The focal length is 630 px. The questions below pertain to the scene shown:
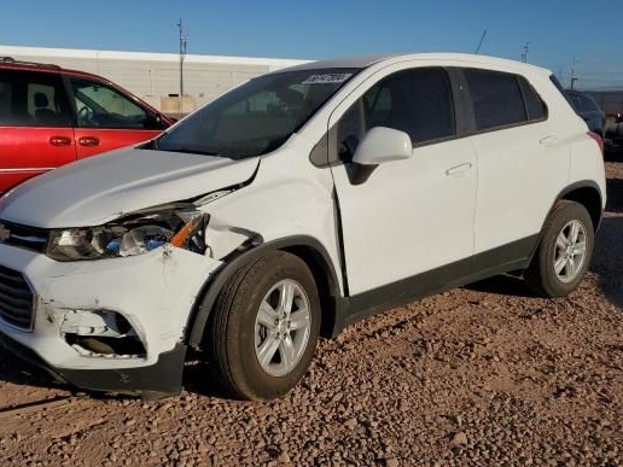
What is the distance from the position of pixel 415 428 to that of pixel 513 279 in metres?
2.71

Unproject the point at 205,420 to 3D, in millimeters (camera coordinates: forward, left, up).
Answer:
(3067, 517, -916)

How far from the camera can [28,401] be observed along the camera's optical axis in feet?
10.5

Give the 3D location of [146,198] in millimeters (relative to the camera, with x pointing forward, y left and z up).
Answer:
(2884, 752, 159)

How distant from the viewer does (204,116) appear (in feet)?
14.4

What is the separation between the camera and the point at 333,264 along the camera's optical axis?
3342mm

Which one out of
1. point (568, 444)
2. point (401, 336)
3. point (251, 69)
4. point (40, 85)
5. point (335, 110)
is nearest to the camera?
point (568, 444)

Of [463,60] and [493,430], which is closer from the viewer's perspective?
[493,430]

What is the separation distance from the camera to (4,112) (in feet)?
21.3

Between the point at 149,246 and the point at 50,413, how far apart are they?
1047 millimetres

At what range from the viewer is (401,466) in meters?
2.73

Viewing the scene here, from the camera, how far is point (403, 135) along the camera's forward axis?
3.31 meters

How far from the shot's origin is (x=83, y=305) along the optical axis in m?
2.74

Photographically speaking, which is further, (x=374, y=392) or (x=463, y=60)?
(x=463, y=60)

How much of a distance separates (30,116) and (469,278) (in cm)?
491

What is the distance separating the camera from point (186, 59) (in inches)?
2009

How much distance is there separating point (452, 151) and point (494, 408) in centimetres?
156

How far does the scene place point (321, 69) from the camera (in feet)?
13.3

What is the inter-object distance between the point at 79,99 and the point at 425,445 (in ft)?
18.6

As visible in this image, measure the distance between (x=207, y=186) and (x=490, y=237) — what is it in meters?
2.09

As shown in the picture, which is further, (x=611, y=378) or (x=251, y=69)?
(x=251, y=69)

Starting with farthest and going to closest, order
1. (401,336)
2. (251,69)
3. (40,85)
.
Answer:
(251,69) → (40,85) → (401,336)

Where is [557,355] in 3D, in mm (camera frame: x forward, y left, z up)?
(3939, -1518, -755)
